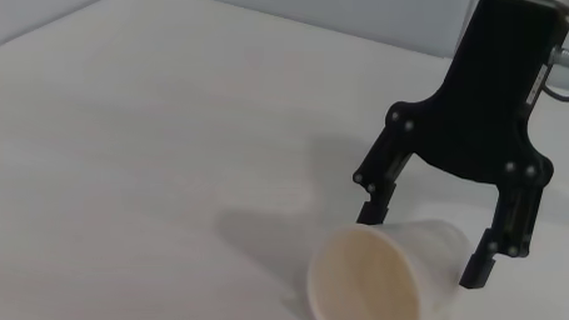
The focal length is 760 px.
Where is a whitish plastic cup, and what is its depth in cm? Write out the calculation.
Pixel: (382, 281)
Endpoints: (309, 300), (457, 291)
Size in the image = sqrt((457 - 309)^2 + (300 - 291)^2) = 148 px
Actual size: about 8.0 cm
Depth = focal length * actual size / size in the image = 760 * 8.0 / 148 = 41.1 cm
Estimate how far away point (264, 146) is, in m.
0.605
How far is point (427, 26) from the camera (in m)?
0.841
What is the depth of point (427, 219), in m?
0.548
